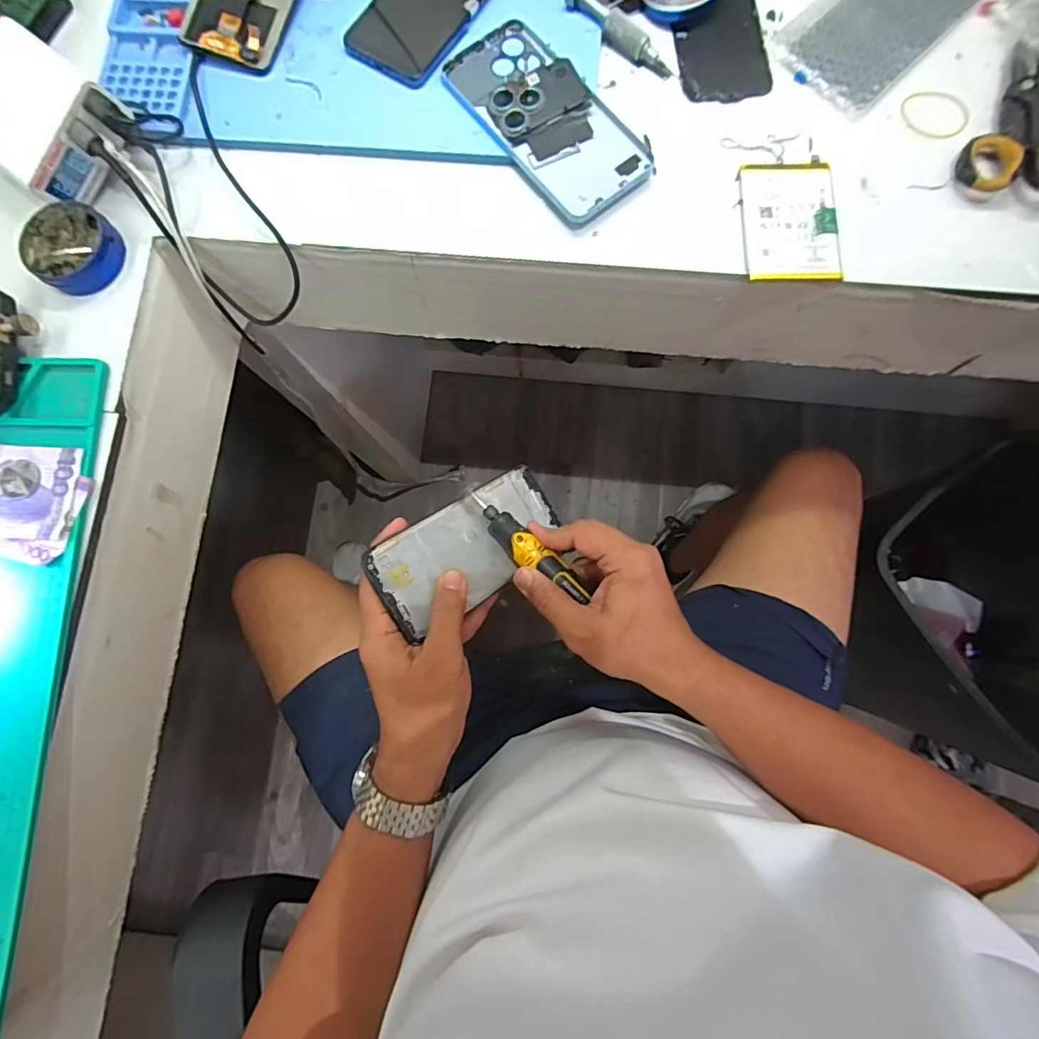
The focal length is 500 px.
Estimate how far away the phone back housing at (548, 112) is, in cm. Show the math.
Opposite edges: (475, 41), (620, 201)
Actual span across the view ≈ 16.0 cm
Span in the image = √((620 - 475)² + (201 - 41)²) = 216 px
Distance from the camera = focal length · actual span / span in the image = 500 · 16.0 / 216 = 37.0 cm
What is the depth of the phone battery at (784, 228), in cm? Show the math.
Opposite edges: (790, 164), (790, 281)
Actual span across the view ≈ 8.4 cm
Span in the image = 281 - 164 = 117 px
Distance from the camera = focal length · actual span / span in the image = 500 · 8.4 / 117 = 35.9 cm
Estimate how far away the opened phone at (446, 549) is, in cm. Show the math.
Opposite edges: (379, 600), (546, 499)
Actual span across the view ≈ 14.9 cm
Span in the image = √((546 - 379)² + (600 - 499)²) = 195 px
Distance from the camera = focal length · actual span / span in the image = 500 · 14.9 / 195 = 38.2 cm
